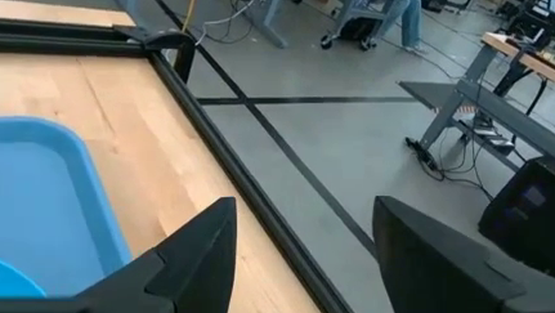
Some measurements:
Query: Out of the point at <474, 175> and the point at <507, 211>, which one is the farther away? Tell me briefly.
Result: The point at <474, 175>, it's more distant.
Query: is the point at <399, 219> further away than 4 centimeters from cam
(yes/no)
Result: Yes
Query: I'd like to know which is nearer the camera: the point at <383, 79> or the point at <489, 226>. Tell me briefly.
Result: The point at <489, 226>, it seems.
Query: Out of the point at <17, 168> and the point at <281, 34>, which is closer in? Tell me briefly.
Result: I'd say the point at <17, 168>.
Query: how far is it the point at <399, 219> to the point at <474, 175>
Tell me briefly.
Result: Best guess: 283 centimeters.
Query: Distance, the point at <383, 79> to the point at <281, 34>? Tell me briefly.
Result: roughly 92 centimeters
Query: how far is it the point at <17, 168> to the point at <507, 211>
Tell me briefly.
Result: Straight line: 224 centimeters.
